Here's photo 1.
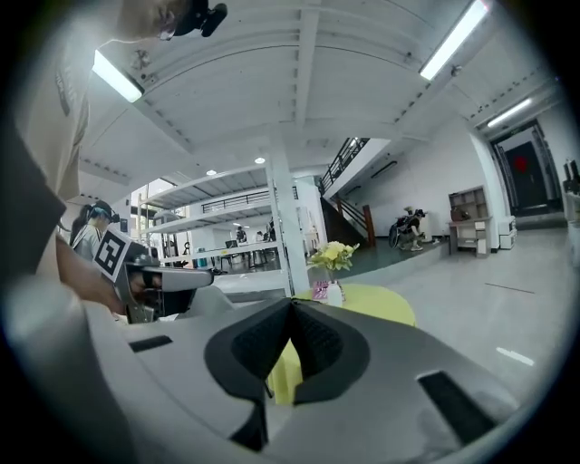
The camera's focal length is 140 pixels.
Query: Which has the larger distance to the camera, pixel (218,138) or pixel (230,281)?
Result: Pixel (218,138).
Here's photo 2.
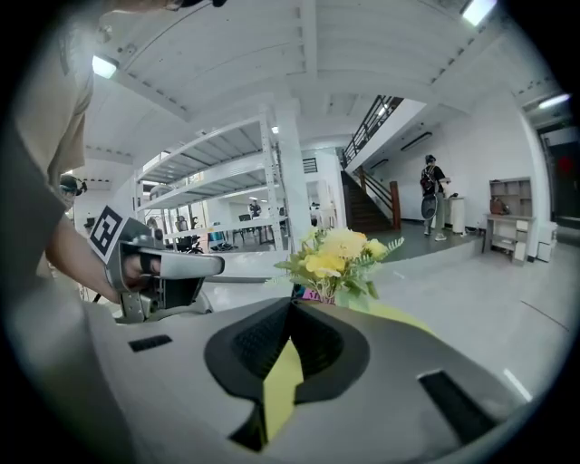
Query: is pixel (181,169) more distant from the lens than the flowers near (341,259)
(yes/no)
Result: Yes.
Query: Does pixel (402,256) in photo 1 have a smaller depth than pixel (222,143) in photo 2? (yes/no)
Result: No.
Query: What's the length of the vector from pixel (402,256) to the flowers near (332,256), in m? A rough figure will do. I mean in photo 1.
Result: 2.6 m.
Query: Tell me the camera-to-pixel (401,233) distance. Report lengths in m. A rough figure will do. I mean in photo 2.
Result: 2.7 m.
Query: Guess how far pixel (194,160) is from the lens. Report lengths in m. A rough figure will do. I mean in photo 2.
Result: 1.4 m.
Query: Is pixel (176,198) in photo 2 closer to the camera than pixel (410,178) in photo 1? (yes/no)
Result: Yes.
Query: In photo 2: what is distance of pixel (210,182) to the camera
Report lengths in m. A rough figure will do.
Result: 1.1 m.
